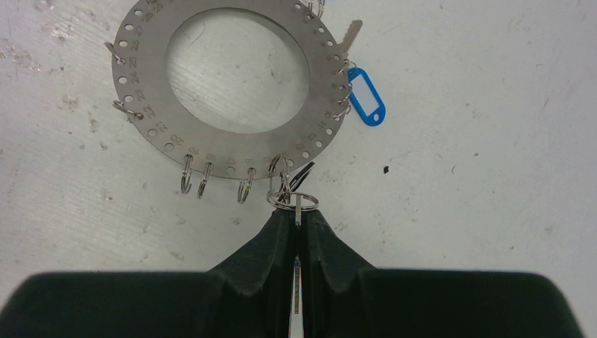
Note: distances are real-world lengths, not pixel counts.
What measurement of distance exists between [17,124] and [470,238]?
353 mm

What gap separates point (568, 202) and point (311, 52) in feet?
1.068

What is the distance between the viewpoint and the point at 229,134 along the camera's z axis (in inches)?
8.62

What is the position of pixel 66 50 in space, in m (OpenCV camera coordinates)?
(-0.135, -0.069, 0.196)

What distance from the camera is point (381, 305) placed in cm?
3.6

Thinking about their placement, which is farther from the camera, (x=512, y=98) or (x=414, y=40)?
(x=512, y=98)

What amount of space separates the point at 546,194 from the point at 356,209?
221 millimetres

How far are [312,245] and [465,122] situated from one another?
257 millimetres

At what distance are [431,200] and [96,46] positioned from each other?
272mm

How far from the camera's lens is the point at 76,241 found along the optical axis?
205mm

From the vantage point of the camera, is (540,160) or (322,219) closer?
(322,219)

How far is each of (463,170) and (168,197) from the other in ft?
0.812

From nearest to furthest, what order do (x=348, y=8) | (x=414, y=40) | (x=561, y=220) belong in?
1. (x=348, y=8)
2. (x=414, y=40)
3. (x=561, y=220)

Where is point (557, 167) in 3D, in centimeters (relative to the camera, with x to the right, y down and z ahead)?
(26.9, -0.2, 34.0)

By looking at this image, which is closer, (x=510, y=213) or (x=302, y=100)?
(x=302, y=100)

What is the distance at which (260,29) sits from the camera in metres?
0.232

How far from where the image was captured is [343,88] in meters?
0.235

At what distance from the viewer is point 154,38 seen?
0.205 meters

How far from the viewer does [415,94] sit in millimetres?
277

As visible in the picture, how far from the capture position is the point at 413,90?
27.6cm

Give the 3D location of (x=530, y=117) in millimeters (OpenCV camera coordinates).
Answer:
(227, -51, 322)

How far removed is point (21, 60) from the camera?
0.623 ft

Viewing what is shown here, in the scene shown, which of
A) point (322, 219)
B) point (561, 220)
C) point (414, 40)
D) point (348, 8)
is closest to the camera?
point (322, 219)
